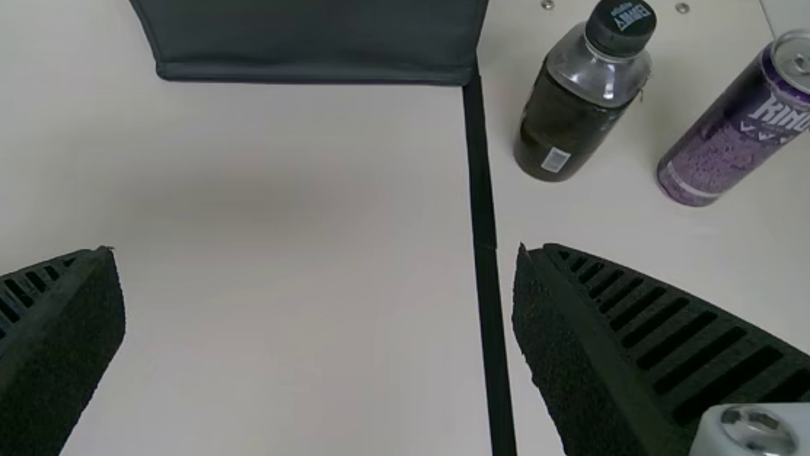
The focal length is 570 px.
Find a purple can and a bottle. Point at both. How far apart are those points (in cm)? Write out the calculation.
Purple can: pixel (752, 121), depth ≈ 39.1 cm
Bottle: pixel (584, 95), depth ≈ 39.4 cm
Difference across the image ≈ 11.7 cm
Depth difference = 39.4 - 39.1 = 0.3 cm
Distance = sqrt(difference across the image^2 + depth difference^2) = sqrt(11.7^2 + 0.3^2) = 11.7 cm
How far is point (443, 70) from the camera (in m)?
0.537
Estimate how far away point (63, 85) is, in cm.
53.5
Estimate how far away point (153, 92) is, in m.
0.533
